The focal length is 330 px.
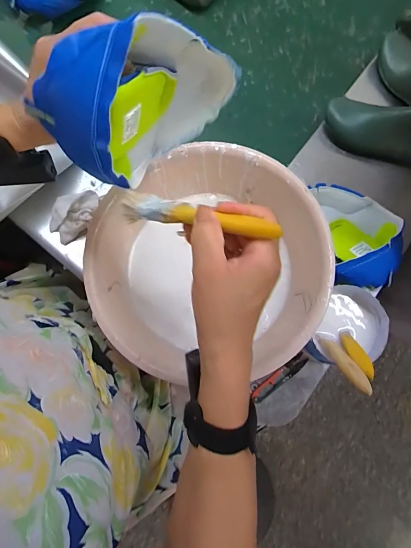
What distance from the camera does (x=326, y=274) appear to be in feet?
1.334

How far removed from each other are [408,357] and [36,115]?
55.80 inches

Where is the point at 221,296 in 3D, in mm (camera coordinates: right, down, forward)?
(12, 16, 244)

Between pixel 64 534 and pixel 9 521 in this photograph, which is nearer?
pixel 9 521

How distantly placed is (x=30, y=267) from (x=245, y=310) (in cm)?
47.1

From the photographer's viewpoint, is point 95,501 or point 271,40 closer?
point 95,501

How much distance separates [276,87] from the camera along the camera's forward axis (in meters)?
0.633

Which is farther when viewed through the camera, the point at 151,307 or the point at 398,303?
the point at 398,303

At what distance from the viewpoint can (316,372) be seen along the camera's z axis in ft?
1.653

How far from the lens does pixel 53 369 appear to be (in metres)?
0.300

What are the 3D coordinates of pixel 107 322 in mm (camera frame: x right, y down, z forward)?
(-118, 57, 401)

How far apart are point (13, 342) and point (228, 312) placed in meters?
0.194

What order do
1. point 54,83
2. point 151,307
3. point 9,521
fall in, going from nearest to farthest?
point 9,521, point 54,83, point 151,307

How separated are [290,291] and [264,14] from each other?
618 millimetres

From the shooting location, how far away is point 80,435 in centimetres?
27.5

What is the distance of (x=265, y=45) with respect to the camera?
66.3 centimetres

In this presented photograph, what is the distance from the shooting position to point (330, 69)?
64.2 cm

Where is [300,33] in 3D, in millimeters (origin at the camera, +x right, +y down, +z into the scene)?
(199, -503, 660)

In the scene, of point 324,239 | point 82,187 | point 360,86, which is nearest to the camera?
point 324,239

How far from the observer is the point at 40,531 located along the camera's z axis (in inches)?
8.03

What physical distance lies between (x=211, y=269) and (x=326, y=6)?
0.758 metres

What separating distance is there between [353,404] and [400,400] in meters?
0.181

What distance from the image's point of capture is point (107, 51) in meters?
0.225
